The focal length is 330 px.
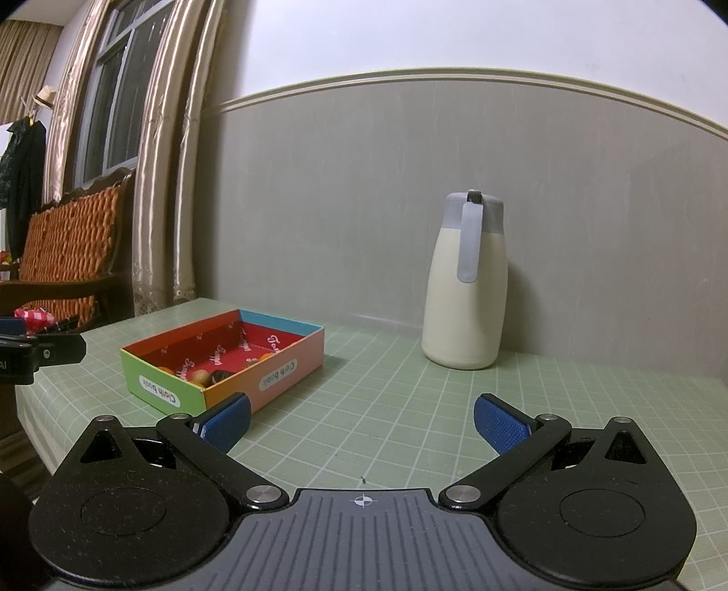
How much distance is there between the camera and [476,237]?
0.420 metres

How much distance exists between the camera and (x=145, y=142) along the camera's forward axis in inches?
28.22

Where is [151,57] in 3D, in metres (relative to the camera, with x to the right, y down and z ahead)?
(-1.116, -1.372, 1.154)

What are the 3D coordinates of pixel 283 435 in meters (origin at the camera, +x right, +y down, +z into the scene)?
(-0.078, 0.122, 0.325)

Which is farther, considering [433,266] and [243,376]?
[433,266]

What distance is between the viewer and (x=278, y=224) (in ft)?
2.520

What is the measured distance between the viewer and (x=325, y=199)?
710 millimetres

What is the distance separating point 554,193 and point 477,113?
21.2cm

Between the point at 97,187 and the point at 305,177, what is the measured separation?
938 mm

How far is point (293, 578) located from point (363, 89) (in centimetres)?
79.1

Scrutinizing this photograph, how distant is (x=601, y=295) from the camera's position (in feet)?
1.719

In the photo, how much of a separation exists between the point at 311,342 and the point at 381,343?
18.7 cm

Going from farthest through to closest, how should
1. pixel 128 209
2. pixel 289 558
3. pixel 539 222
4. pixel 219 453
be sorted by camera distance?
pixel 128 209, pixel 539 222, pixel 219 453, pixel 289 558

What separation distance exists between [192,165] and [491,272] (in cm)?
77.2

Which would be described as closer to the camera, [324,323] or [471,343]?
[471,343]

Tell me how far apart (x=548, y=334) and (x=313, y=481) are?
1.708 ft

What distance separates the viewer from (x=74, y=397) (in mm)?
310

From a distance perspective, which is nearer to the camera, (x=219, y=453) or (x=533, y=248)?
(x=219, y=453)

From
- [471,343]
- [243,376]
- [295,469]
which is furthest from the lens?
[471,343]

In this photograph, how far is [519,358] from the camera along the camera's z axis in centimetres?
55.9

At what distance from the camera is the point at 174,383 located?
294 millimetres

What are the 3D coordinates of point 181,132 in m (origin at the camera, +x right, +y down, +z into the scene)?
(-0.482, -0.492, 0.730)

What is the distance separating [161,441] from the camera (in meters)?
0.076
